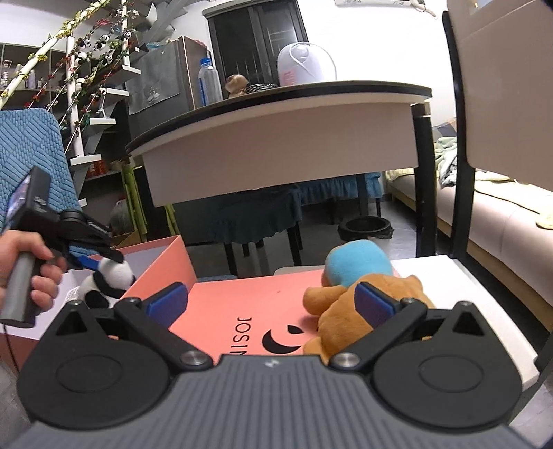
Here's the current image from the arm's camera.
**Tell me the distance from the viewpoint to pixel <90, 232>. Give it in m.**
0.263 meters or so.

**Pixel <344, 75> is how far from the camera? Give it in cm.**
Around 197.1 centimeters.

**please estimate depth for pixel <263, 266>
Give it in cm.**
That's 149.4 centimeters.

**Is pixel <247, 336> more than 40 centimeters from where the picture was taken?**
No.

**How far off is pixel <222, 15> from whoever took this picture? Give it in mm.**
About 1956 millimeters from the camera.

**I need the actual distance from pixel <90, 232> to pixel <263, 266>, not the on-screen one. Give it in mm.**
The distance is about 1267 millimeters.

